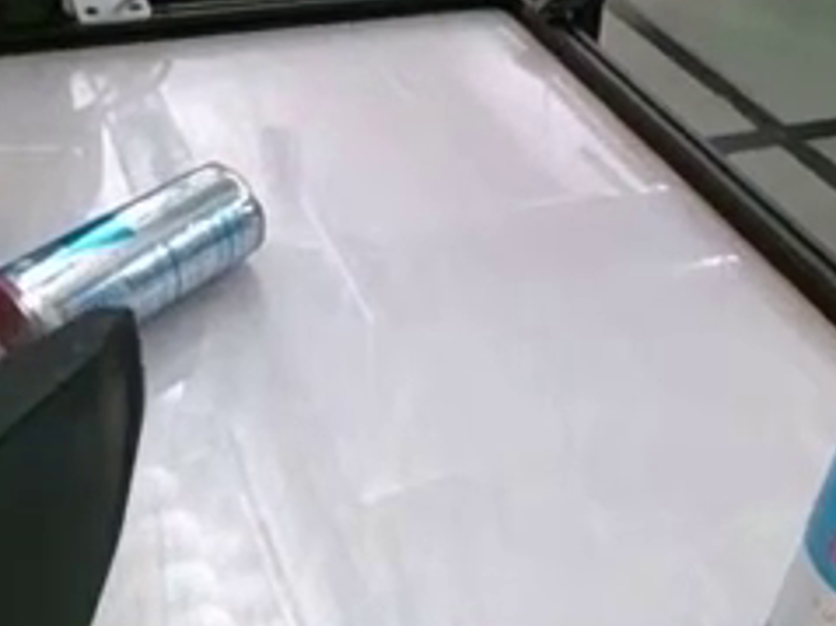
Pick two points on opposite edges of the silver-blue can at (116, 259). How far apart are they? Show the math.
Actual size: about 5.3 cm
Opposite edges: (96, 218), (148, 321)
Apparent size = sqrt((148 - 96)^2 + (321 - 218)^2) = 115 px
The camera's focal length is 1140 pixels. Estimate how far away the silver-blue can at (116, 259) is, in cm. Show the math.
Depth = focal length * actual size / apparent size = 1140 * 5.3 / 115 = 52.5 cm
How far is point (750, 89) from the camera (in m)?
2.873
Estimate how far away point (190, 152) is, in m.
0.689
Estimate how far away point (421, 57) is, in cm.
81.8
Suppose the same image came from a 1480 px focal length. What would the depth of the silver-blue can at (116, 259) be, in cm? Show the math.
Depth = focal length * actual size / apparent size = 1480 * 5.3 / 115 = 68.2 cm
